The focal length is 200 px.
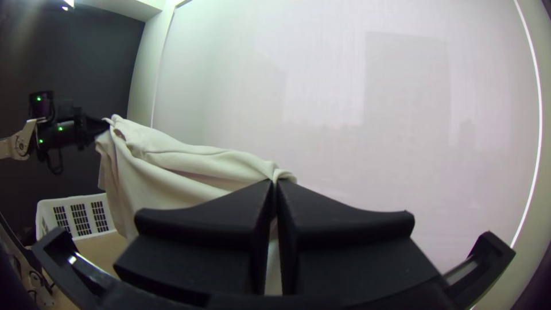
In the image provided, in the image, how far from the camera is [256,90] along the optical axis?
2.229 feet

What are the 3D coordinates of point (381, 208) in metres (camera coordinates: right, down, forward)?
(0.303, 0.221, 0.478)

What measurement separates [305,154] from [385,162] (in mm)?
242

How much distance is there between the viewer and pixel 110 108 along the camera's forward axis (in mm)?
1165

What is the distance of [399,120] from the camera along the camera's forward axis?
0.465 metres

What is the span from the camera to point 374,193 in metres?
0.491

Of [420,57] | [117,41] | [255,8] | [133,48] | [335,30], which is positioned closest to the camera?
[420,57]

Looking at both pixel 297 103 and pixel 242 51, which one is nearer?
pixel 297 103

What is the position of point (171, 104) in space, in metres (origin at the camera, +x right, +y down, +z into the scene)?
(-0.554, -0.143, 0.933)

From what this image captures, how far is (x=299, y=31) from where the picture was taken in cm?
60.7

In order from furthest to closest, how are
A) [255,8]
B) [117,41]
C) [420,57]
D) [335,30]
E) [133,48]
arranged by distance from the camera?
[133,48] → [117,41] → [255,8] → [335,30] → [420,57]

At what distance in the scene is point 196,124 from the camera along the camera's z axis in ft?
2.710

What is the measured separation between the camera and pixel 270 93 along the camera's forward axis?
0.653 meters

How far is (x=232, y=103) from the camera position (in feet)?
2.393

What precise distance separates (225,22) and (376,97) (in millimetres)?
699

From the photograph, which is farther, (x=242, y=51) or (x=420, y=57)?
(x=242, y=51)

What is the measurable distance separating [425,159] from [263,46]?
64.5cm

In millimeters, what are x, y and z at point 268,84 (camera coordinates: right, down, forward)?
(-24, -162, 657)

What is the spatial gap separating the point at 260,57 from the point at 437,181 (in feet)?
2.321

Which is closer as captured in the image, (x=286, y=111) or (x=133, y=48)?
(x=286, y=111)

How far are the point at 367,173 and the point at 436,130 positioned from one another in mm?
241

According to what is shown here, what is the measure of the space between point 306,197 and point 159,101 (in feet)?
3.886

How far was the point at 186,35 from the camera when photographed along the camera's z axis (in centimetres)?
90.7
